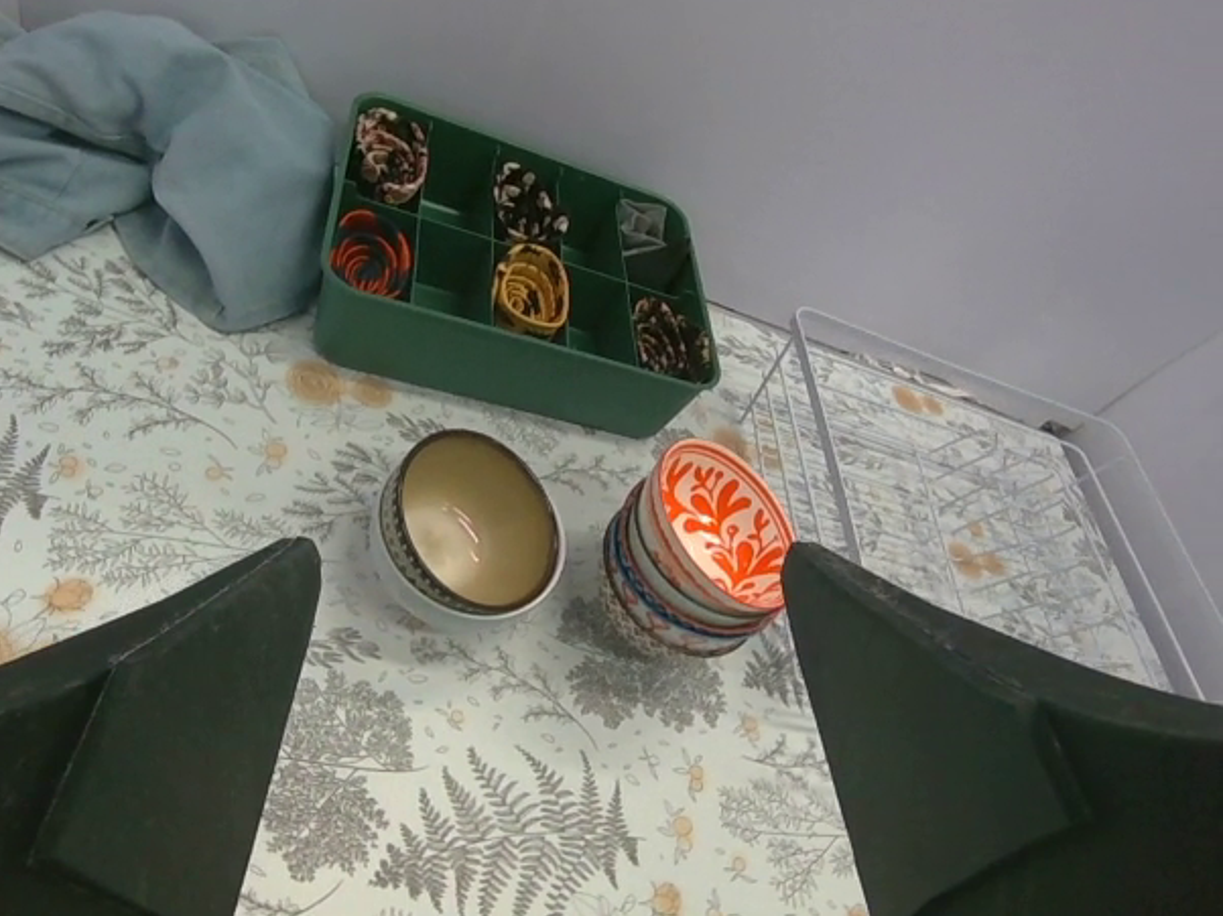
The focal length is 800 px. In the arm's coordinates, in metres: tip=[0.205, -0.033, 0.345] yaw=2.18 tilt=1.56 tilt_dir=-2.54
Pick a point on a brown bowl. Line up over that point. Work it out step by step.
Brown bowl: at (472, 529)
Spot straight below the gripper: (263, 886)
Gap right in the image ≈ 0.076 m
Gap up in the image ≈ 0.207 m
Image right, in the arm's axes = (cos(yaw), sin(yaw)) = (cos(2.18), sin(2.18)) = (-0.572, 0.820)
Image up, in the arm's axes = (-sin(yaw), cos(yaw)) = (-0.820, -0.572)
Move = gap right × image right + gap up × image up = 0.076 × (-0.572, 0.820) + 0.207 × (-0.820, -0.572) = (-0.213, -0.056) m
Target = tip + move = (0.205, -0.033) + (-0.213, -0.056) = (-0.008, -0.089) m
Distance to move = √((-0.213)² + (-0.056)²) = 0.220 m
Lined up to begin with (within 0.02 m)? 0.220 ≥ 0.02, so no
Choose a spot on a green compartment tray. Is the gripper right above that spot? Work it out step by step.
Green compartment tray: at (435, 336)
Spot straight below the gripper: (263, 886)
Gap right in the image ≈ 0.027 m
Gap up in the image ≈ 0.329 m
Image right, in the arm's axes = (cos(yaw), sin(yaw)) = (cos(2.18), sin(2.18)) = (-0.572, 0.820)
Image up, in the arm's axes = (-sin(yaw), cos(yaw)) = (-0.820, -0.572)
Move = gap right × image right + gap up × image up = 0.027 × (-0.572, 0.820) + 0.329 × (-0.820, -0.572) = (-0.285, -0.166) m
Target = tip + move = (0.205, -0.033) + (-0.285, -0.166) = (-0.080, -0.199) m
Distance to move = √((-0.285)² + (-0.166)²) = 0.330 m
Lined up (within 0.02 m)? 0.330 ≥ 0.02, so no
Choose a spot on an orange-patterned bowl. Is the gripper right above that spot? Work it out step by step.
Orange-patterned bowl: at (716, 527)
Spot straight below the gripper: (263, 886)
Gap right in the image ≈ 0.223 m
Gap up in the image ≈ 0.217 m
Image right, in the arm's axes = (cos(yaw), sin(yaw)) = (cos(2.18), sin(2.18)) = (-0.572, 0.820)
Image up, in the arm's axes = (-sin(yaw), cos(yaw)) = (-0.820, -0.572)
Move = gap right × image right + gap up × image up = 0.223 × (-0.572, 0.820) + 0.217 × (-0.820, -0.572) = (-0.305, 0.059) m
Target = tip + move = (0.205, -0.033) + (-0.305, 0.059) = (-0.100, 0.026) m
Distance to move = √((-0.305)² + 0.059²) = 0.311 m
Lined up (within 0.02 m)? 0.311 ≥ 0.02, so no
